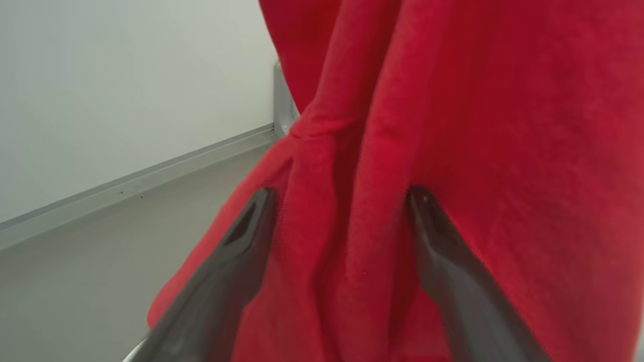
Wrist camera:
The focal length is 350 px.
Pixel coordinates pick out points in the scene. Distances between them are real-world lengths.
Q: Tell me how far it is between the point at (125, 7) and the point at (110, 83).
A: around 4.7 inches
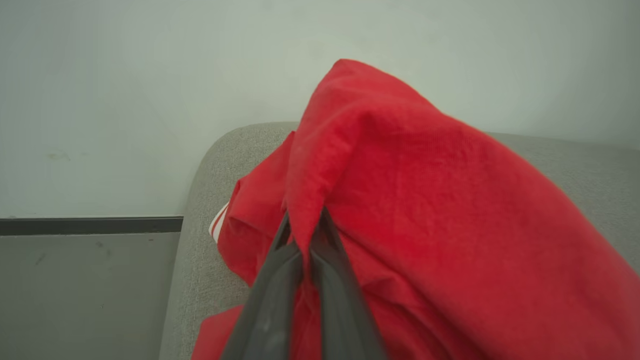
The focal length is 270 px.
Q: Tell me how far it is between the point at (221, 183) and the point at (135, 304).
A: around 14.3 inches
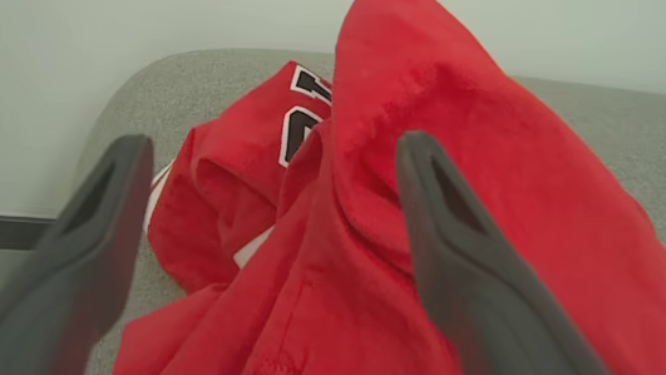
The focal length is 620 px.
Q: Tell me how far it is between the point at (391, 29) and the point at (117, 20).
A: around 14.2 inches
